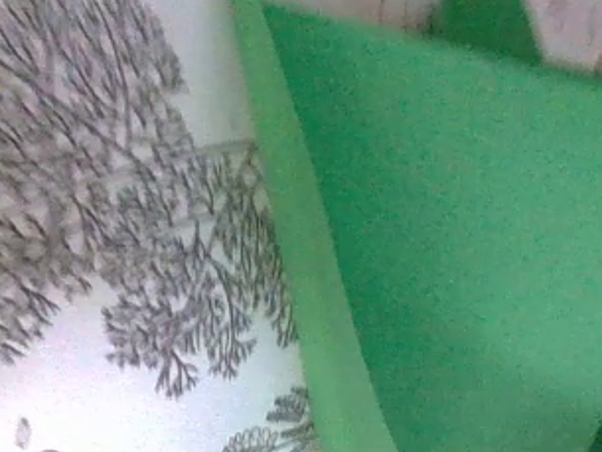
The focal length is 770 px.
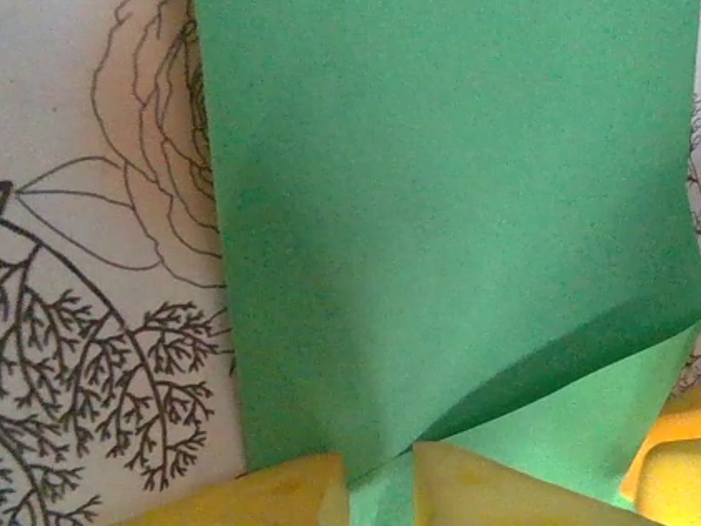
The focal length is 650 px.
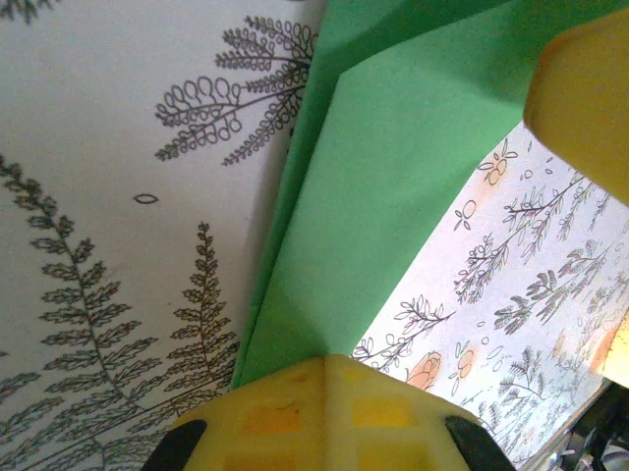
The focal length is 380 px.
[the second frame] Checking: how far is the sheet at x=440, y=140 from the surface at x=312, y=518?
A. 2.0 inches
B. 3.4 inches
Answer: A
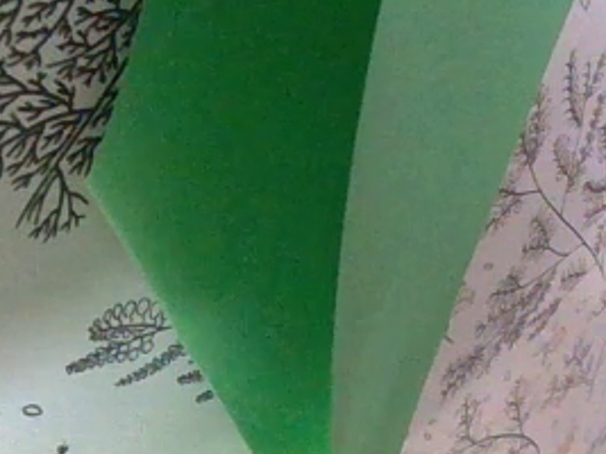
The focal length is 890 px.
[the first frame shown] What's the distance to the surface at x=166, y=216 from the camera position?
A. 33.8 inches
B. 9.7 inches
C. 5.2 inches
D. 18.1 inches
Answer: C
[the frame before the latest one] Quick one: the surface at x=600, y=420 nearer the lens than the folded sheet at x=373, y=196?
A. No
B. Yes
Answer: A
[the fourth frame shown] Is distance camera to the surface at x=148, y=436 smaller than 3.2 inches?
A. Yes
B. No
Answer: B
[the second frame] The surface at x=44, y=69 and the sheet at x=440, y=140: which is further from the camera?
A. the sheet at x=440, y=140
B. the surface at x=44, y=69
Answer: A
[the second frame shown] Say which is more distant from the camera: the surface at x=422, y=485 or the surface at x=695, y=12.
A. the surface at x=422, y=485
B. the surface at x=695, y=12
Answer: B
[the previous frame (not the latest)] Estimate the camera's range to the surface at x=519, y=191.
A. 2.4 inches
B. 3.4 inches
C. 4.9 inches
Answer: C
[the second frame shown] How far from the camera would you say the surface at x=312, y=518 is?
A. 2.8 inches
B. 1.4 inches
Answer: A
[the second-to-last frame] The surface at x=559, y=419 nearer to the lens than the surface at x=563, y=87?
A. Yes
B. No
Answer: B
